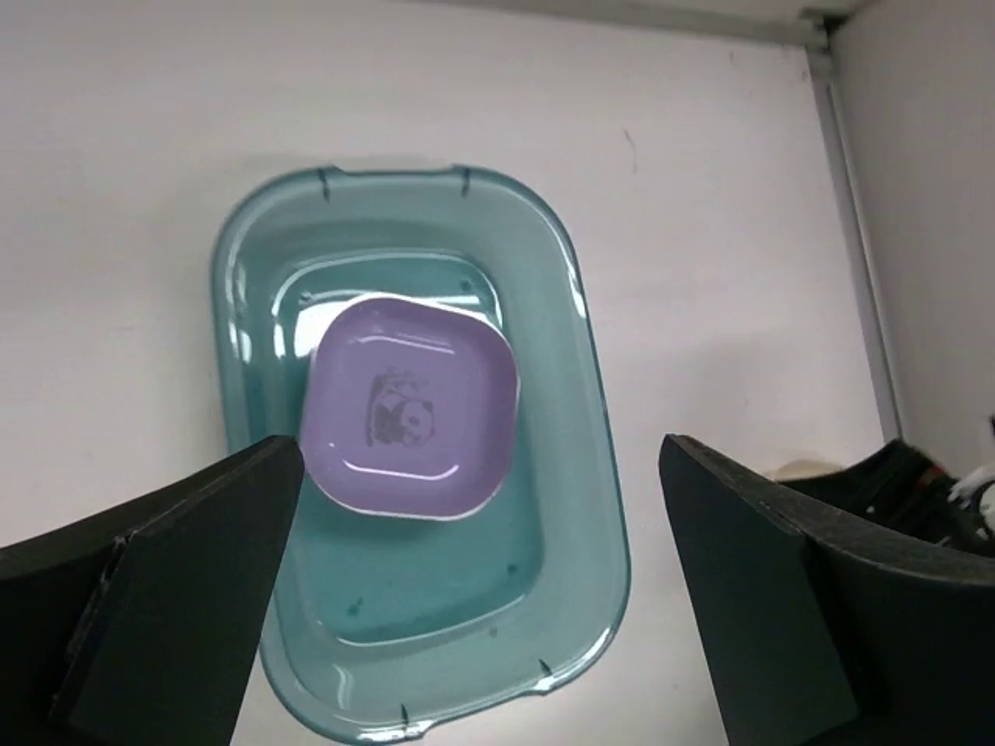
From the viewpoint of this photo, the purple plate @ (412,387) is 17.3 inches away.
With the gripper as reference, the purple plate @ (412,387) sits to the left.
